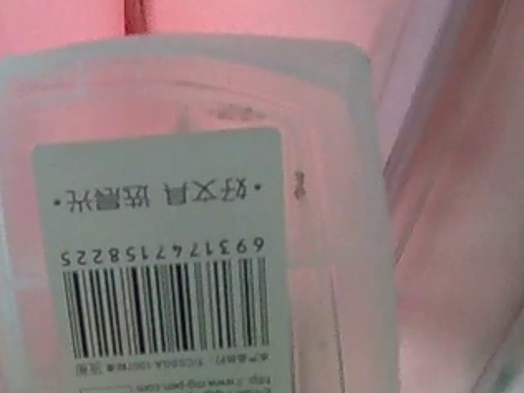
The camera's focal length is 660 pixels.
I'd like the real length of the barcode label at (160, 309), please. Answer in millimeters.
21 mm.

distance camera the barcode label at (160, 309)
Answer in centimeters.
6.9 cm.

